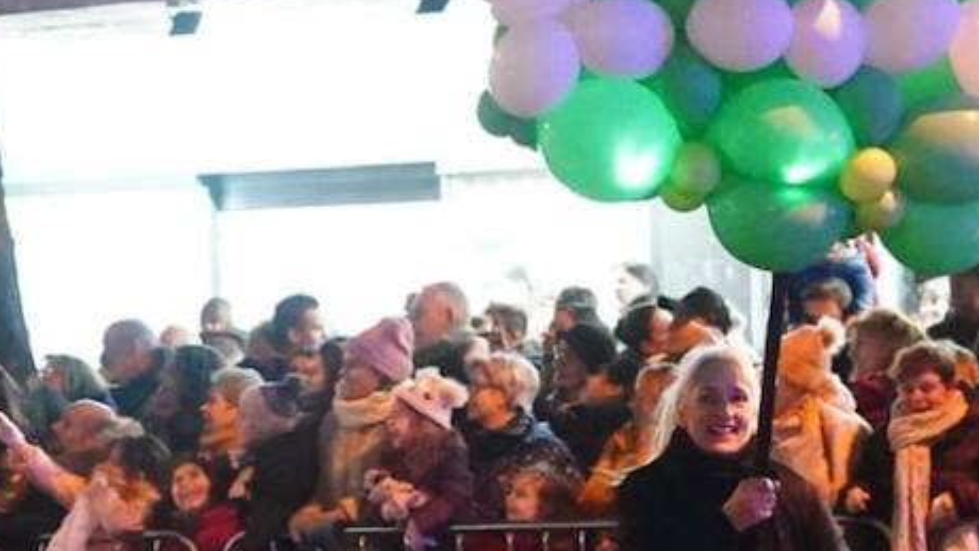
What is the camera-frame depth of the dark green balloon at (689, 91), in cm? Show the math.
Edge pixels: (655, 76), (713, 119)
Real size parallel to the image plane ≈ 16.2 cm
Apparent size = √((713 - 655)² + (119 - 76)²) = 72 px
Focal length ≈ 2760 px
Depth = focal length · real size / apparent size = 2760 · 16.2 / 72 = 621.0 cm
